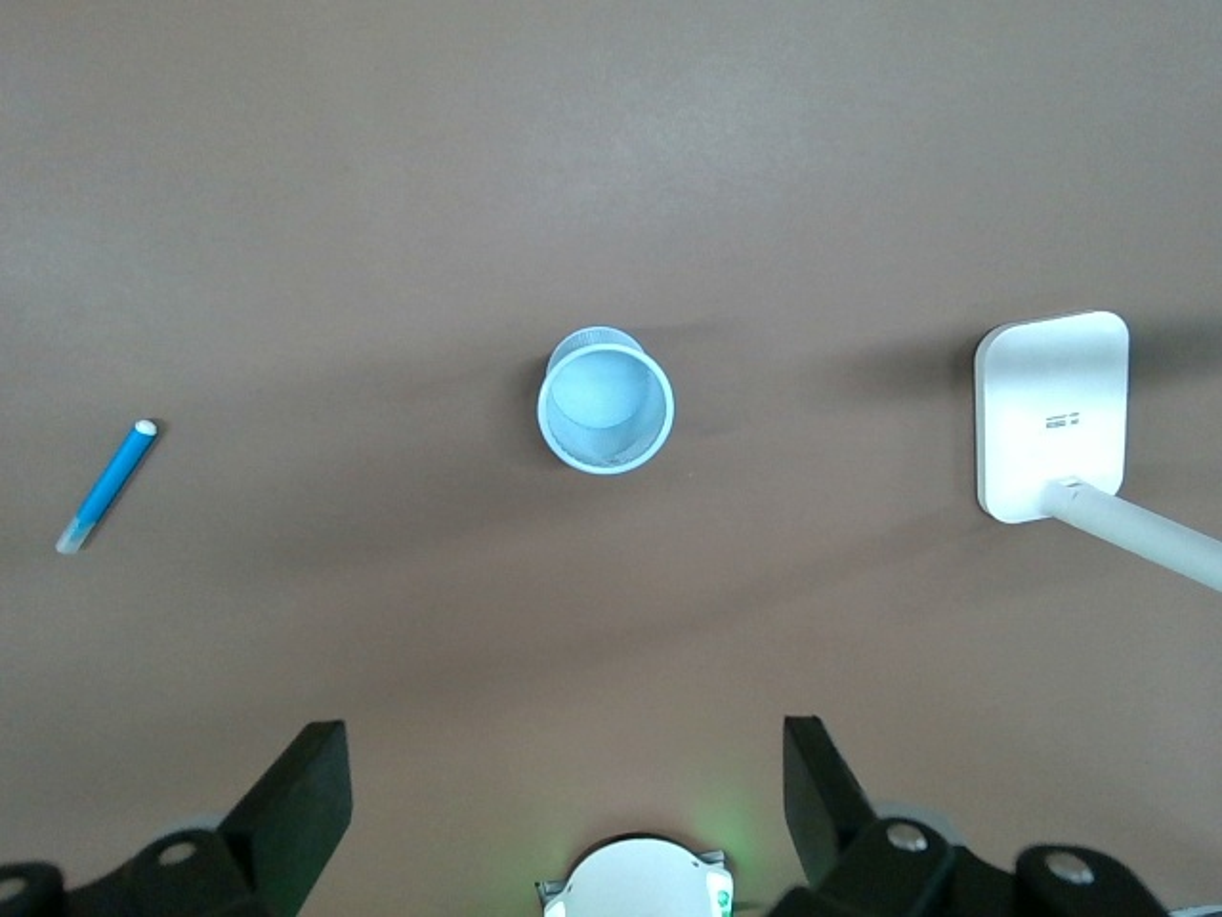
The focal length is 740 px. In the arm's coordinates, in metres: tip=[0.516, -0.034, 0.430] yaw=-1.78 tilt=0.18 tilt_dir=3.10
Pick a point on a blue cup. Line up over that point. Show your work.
Blue cup: at (604, 400)
Where the gripper would land: (578, 381)
Offset right in the image ≈ 0.020 m
Offset up in the image ≈ -0.015 m
Image right, in the arm's axes = (cos(yaw), sin(yaw)) = (cos(-1.78), sin(-1.78)) = (-0.208, -0.978)
Image up, in the arm's axes = (-sin(yaw), cos(yaw)) = (0.978, -0.208)
Move = offset right * image right + offset up * image up = 0.020 * (-0.208, -0.978) + (-0.015) * (0.978, -0.208) = (-0.019, -0.016) m
Goal = tip + move = (0.516, -0.034) + (-0.019, -0.016) = (0.497, -0.050) m
Distance to move = sqrt((-0.019)^2 + (-0.016)^2) = 0.025 m
Lined up to begin with (within 0.02 m)? 0.025 >= 0.02, so no
